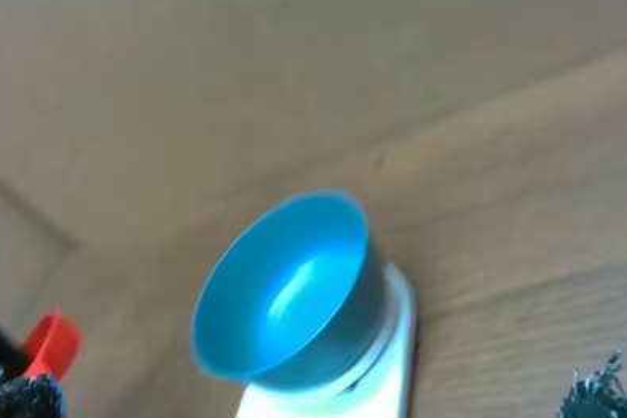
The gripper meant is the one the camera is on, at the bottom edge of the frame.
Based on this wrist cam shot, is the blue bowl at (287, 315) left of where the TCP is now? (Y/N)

Y.

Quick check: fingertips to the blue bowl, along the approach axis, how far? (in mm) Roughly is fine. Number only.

312

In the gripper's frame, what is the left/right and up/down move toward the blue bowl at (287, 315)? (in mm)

25 left; 201 down

